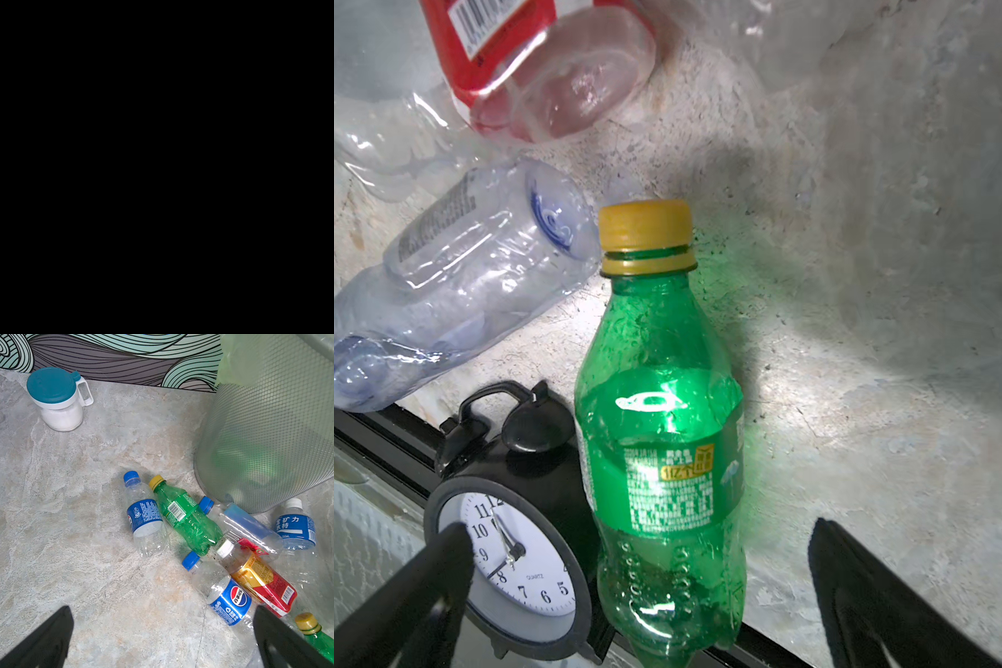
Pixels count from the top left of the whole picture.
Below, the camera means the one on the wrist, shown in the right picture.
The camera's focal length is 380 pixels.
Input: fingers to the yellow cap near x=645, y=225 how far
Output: 8.0 centimetres
